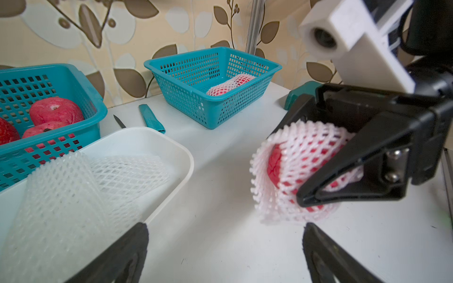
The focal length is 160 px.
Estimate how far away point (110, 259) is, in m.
0.067
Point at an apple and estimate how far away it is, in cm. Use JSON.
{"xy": [57, 109], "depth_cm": 29.0}
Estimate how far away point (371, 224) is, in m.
0.268
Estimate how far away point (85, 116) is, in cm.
33.2
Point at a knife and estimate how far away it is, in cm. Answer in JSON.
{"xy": [151, 122], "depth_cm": 37.5}
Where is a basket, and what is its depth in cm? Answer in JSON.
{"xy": [187, 73], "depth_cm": 51.1}
